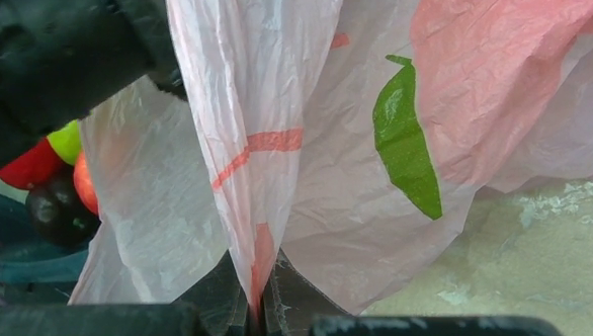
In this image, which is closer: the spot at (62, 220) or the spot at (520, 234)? The spot at (520, 234)
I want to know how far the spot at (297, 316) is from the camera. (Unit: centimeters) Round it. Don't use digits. Eight centimetres
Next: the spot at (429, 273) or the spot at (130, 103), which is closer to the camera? The spot at (130, 103)
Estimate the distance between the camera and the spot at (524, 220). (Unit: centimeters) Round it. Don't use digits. Twenty-six centimetres
